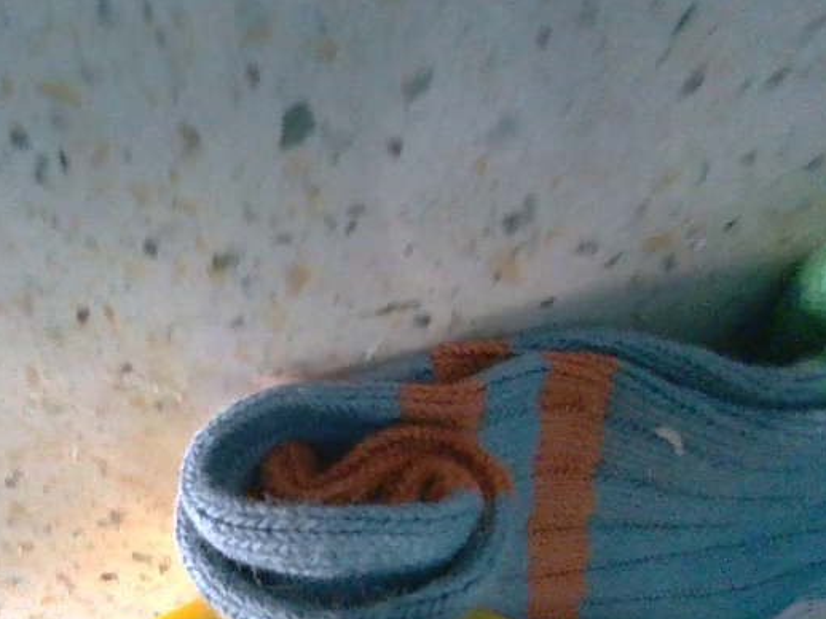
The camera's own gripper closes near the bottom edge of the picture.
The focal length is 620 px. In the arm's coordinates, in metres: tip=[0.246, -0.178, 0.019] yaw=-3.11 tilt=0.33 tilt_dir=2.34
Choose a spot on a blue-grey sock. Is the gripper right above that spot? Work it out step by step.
Blue-grey sock: pixel (643, 476)
Spot straight below the gripper: (316, 542)
Gap right in the image ≈ 0.047 m
Gap up in the image ≈ 0.017 m
Image right, in the arm's axes = (cos(yaw), sin(yaw)) = (cos(-3.11), sin(-3.11)) = (-1.000, -0.032)
Image up, in the arm's axes = (-sin(yaw), cos(yaw)) = (0.032, -1.000)
Move = gap right * image right + gap up * image up = 0.047 * (-1.000, -0.032) + 0.017 * (0.032, -1.000) = (-0.046, -0.019) m
Goal = tip + move = (0.246, -0.178) + (-0.046, -0.019) = (0.200, -0.197) m
Length of the move = sqrt((-0.046)^2 + (-0.019)^2) = 0.050 m
Lined up (within 0.02 m)? 0.050 >= 0.02, so no
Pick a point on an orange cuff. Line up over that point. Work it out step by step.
Orange cuff: pixel (372, 468)
Spot straight below the gripper: (316, 542)
Gap right in the image ≈ 0.004 m
Gap up in the image ≈ 0.033 m
Image right, in the arm's axes = (cos(yaw), sin(yaw)) = (cos(-3.11), sin(-3.11)) = (-1.000, -0.032)
Image up, in the arm's axes = (-sin(yaw), cos(yaw)) = (0.032, -1.000)
Move = gap right * image right + gap up * image up = 0.004 * (-1.000, -0.032) + 0.033 * (0.032, -1.000) = (-0.003, -0.033) m
Goal = tip + move = (0.246, -0.178) + (-0.003, -0.033) = (0.243, -0.211) m
Length of the move = sqrt((-0.003)^2 + (-0.033)^2) = 0.033 m
Lined up to begin with (within 0.02 m)? 0.033 >= 0.02, so no
